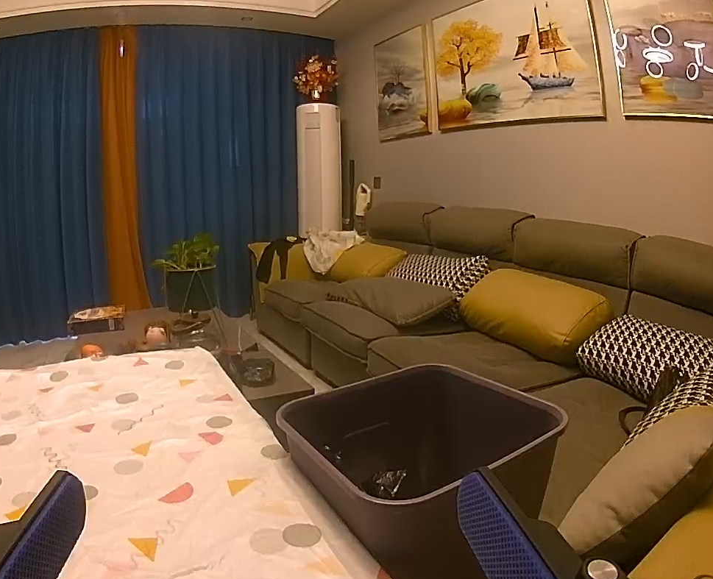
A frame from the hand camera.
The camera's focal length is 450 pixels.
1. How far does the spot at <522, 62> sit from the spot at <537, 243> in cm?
98 centimetres
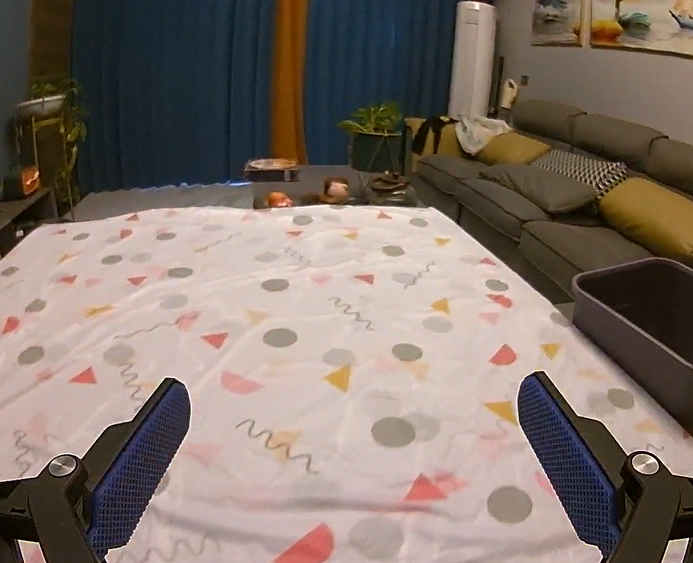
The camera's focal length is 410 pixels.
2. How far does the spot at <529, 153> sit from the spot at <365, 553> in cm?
247 centimetres
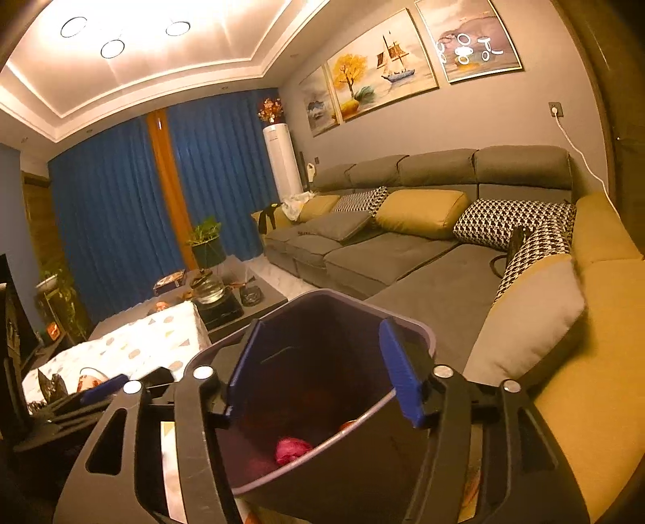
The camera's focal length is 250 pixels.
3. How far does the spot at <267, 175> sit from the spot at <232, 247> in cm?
109 centimetres
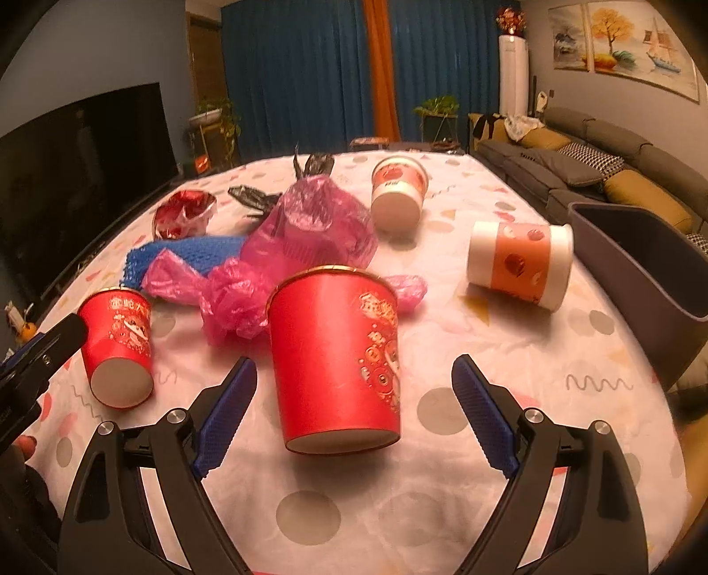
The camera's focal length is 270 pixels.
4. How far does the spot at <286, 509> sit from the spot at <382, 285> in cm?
13 centimetres
